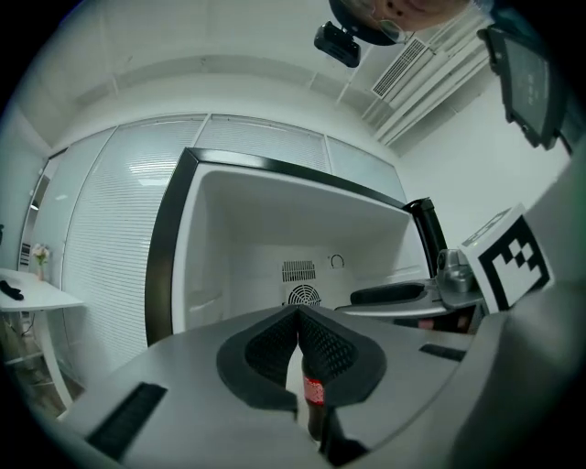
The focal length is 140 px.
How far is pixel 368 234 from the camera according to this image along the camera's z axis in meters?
0.297

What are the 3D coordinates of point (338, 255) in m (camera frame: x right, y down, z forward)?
(0.127, 0.060, 0.389)

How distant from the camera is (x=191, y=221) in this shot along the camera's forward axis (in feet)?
0.293

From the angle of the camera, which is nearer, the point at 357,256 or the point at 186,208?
the point at 186,208

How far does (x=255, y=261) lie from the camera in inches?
11.75

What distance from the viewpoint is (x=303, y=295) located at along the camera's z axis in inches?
12.36

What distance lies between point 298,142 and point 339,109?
1233mm

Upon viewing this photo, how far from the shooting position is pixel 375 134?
152.2 cm

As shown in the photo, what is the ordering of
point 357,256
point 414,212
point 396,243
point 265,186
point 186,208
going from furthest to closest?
point 357,256 > point 396,243 > point 414,212 > point 265,186 > point 186,208

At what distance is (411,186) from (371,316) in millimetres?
2233

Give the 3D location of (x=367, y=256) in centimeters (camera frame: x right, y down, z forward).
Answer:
(19.9, 5.9, 35.0)

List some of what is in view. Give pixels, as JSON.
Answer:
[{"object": "bottle", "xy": [315, 402]}]

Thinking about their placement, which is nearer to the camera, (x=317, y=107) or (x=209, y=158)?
(x=209, y=158)

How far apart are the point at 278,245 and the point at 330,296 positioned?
0.191 metres

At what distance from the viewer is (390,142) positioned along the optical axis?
153.7 centimetres

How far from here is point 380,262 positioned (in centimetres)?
31.4

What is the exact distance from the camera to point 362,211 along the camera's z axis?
20.3cm

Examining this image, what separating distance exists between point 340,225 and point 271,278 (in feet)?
0.610
